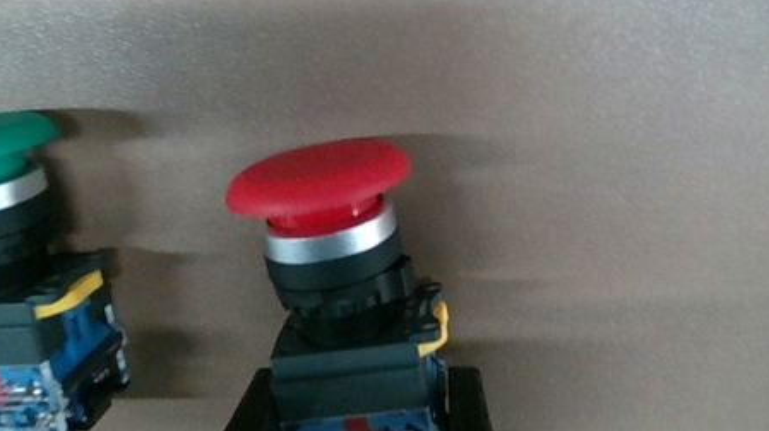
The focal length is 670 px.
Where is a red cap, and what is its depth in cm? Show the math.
Position in the image: (324, 188)
Opposite edges: (234, 210), (408, 167)
Size in pixels = √((408 - 234)² + (210 - 167)²) = 179 px
Real size ≈ 3.8 cm
Distance from the camera = focal length × real size / size in pixels = 670 × 3.8 / 179 = 14.2 cm
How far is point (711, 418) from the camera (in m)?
0.166
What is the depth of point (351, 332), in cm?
14.2
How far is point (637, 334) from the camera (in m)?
0.163
